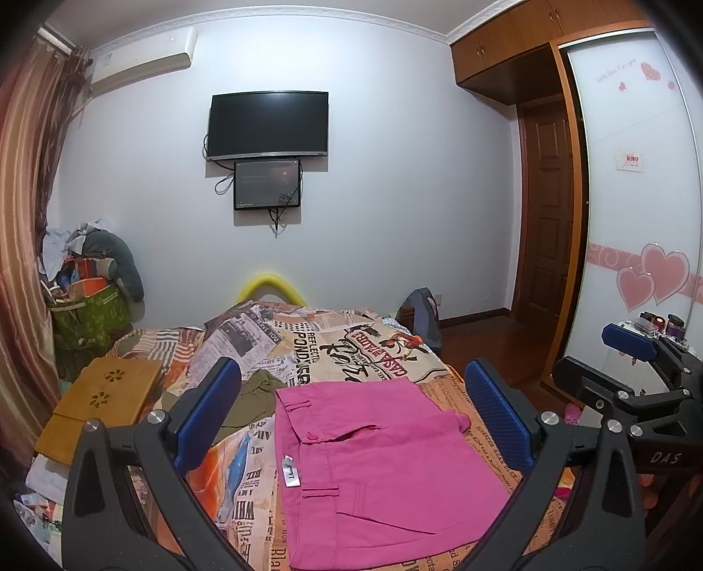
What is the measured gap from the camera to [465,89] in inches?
67.12

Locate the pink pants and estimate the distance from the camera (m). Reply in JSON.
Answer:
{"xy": [377, 474], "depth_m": 0.305}

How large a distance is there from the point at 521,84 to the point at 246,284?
2.538 meters

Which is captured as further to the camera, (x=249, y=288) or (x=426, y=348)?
(x=249, y=288)

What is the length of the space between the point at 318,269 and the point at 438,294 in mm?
990

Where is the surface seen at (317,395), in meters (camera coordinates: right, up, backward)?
(-0.070, -0.222, -0.496)

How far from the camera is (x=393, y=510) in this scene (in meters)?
0.232

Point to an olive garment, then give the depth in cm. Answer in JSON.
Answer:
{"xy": [252, 395], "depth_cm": 58.9}

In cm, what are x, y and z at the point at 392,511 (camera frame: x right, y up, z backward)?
(4.7, -27.0, -23.0)

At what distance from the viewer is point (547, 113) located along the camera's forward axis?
149.2 centimetres

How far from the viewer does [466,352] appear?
178.5cm

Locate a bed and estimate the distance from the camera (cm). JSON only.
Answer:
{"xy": [444, 387], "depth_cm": 58.4}

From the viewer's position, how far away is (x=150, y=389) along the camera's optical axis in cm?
59.9

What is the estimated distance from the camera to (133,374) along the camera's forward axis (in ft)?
2.038

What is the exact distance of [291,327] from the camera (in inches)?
34.43

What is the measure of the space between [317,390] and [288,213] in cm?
130.0

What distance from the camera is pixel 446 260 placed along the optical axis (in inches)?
79.80

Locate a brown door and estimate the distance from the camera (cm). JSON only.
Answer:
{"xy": [545, 206], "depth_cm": 177.2}

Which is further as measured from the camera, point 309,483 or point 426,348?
point 426,348

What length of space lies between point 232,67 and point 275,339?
1734 millimetres

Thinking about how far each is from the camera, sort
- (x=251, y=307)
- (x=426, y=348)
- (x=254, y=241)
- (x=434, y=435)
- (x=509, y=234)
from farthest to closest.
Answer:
1. (x=509, y=234)
2. (x=254, y=241)
3. (x=251, y=307)
4. (x=426, y=348)
5. (x=434, y=435)

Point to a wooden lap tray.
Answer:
(101,400)

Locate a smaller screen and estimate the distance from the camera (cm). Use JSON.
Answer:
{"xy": [266, 185], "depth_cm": 144.0}
